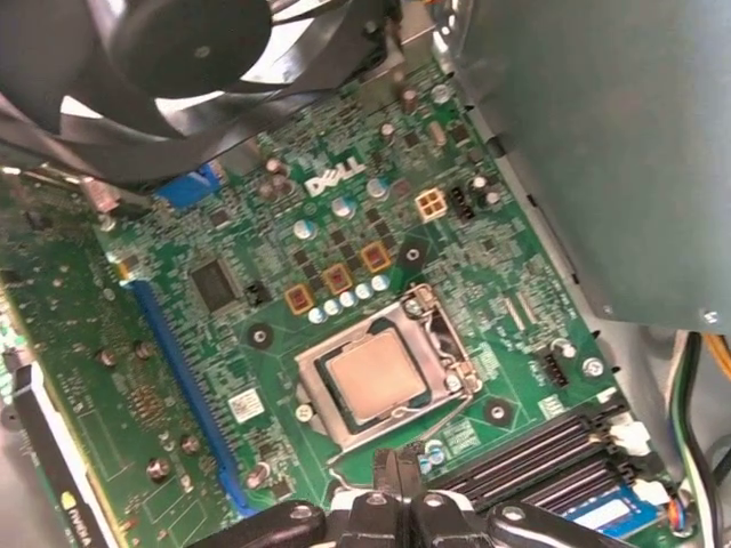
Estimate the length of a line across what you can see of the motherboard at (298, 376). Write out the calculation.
True size ≈ 18.3 cm
Edges: (76, 440), (570, 298)
Size in the image = √((570 - 76)² + (440 - 298)²) = 514 px
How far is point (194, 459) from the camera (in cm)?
17.2
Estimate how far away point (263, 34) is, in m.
0.108
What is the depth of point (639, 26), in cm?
9.5
